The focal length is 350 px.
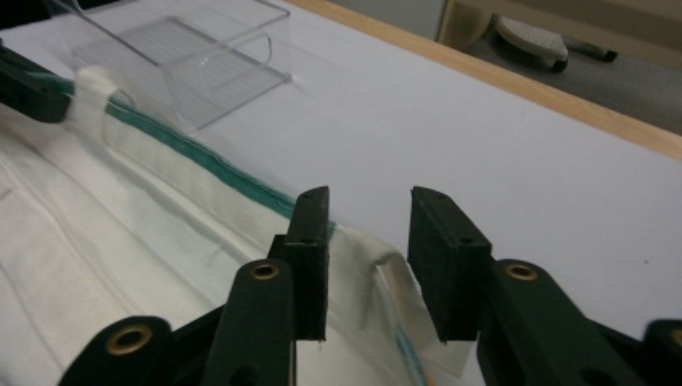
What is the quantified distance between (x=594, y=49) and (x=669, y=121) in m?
0.527

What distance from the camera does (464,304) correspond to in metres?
0.076

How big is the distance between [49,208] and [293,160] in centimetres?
19.6

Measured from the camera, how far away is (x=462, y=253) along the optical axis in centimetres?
7.2

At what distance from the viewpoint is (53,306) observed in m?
0.222

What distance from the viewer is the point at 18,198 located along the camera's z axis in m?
0.275

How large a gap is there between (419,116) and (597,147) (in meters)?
0.185

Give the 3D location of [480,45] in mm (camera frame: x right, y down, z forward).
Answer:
(699, -735, 1741)

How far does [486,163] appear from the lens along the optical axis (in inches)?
13.17

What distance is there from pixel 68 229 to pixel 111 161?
0.059 meters

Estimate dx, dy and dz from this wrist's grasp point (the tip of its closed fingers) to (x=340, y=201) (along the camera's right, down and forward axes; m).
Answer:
(-0.009, 0.001, 0.183)

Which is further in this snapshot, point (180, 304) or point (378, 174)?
point (378, 174)

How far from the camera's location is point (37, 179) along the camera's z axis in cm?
28.6

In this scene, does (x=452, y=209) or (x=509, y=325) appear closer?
(x=509, y=325)

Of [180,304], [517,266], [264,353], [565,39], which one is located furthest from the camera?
[565,39]

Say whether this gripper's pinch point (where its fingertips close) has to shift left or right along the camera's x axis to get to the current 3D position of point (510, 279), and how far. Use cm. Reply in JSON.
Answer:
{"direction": "right", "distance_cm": 2.4}

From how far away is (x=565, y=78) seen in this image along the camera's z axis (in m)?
1.566

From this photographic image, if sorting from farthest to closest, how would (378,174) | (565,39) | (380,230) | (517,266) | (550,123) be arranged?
1. (565,39)
2. (550,123)
3. (378,174)
4. (380,230)
5. (517,266)

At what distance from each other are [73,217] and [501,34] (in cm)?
190.4

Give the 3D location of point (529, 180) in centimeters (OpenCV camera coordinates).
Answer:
(17.5, -1.1, 32.1)

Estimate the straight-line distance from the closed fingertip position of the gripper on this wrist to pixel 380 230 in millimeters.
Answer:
168

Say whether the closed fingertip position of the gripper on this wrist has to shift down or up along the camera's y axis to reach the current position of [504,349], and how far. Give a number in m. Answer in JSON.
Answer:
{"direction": "down", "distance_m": 0.023}

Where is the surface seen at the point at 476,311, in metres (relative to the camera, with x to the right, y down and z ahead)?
(0.030, 0.026, 0.076)

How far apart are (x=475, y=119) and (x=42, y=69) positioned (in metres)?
0.366

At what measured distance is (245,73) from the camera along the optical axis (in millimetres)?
408

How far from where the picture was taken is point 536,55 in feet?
5.545

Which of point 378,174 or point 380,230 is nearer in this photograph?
point 380,230
